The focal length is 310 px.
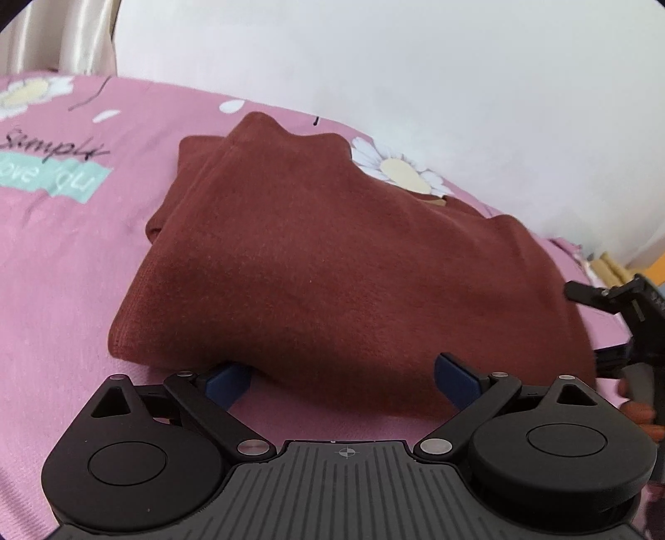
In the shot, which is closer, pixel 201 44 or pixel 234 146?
pixel 234 146

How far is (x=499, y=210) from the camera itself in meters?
0.496

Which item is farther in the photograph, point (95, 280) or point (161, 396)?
point (95, 280)

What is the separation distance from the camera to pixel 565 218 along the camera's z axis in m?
0.553

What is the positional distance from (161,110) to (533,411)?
0.405 m

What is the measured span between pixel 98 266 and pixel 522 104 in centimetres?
56.5

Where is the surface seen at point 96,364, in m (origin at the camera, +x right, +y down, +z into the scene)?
(-0.124, 0.041, 0.114)

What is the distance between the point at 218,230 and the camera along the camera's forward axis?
153 millimetres

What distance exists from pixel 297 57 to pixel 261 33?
61mm

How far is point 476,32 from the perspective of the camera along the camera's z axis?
295 millimetres

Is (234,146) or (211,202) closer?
(211,202)

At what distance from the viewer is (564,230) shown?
0.579 m

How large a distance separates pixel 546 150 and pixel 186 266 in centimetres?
58.3

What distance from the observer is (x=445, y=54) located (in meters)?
0.324

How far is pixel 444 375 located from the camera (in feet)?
0.417

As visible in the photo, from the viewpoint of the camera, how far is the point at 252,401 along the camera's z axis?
0.137 meters

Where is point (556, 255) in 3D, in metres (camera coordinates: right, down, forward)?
(0.402, -0.051, 0.486)

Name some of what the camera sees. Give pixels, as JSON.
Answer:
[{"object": "pink bed sheet", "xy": [62, 270]}]
